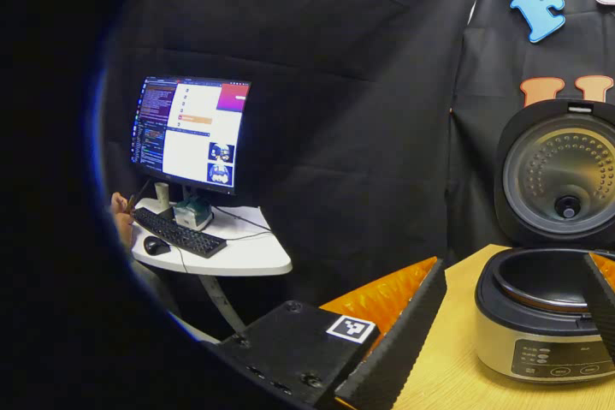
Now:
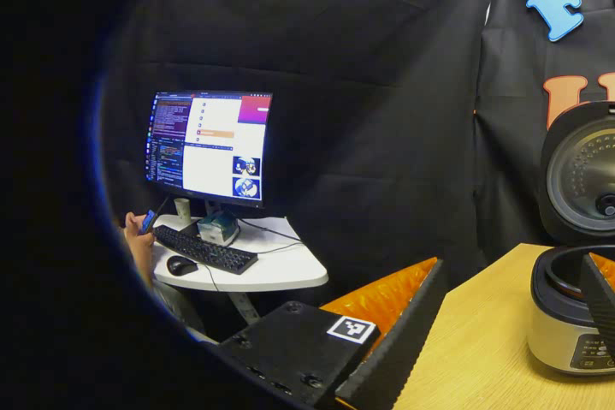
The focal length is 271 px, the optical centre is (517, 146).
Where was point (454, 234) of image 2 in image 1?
[425, 232]
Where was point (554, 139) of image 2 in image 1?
[511, 135]
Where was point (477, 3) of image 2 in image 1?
[462, 2]
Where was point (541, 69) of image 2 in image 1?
[519, 70]
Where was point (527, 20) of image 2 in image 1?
[509, 21]
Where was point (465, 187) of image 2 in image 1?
[437, 185]
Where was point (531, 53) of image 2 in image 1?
[511, 53]
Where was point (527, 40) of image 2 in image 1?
[508, 40]
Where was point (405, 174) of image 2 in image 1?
[376, 169]
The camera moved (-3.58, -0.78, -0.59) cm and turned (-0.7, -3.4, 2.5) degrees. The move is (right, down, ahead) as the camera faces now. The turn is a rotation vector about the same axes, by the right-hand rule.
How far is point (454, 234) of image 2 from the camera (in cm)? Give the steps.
In image 1: (425, 232)
Lens distortion: too large to triangulate
Depth: about 89.0 cm
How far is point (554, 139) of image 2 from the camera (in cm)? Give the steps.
In image 1: (511, 135)
Lens distortion: small
Corrected for the turn = (511, 135) rotated by (0.7, 3.4, -2.5) degrees = (527, 132)
Shift in x = 527 - 554 = -27 px
Pixels from centre = 527 - 517 = 10 px
Depth = (focal length * move right - pixels from centre * move ahead) / shift = (271 * (-3.58) - 10 * (-0.59)) / (-27) = (-970.18 - (-5.9)) / (-27) = -964.28 / (-27) = 35.7 cm
